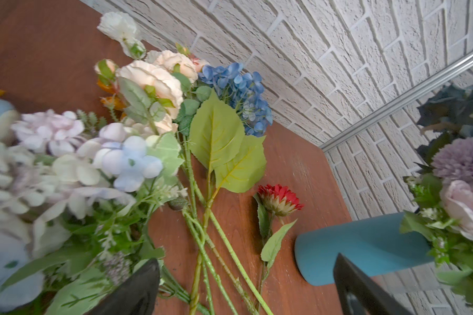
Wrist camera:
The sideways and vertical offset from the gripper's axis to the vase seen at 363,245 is 19.8 centimetres right and 16.1 centimetres down.
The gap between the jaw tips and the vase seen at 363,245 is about 29.4 centimetres.
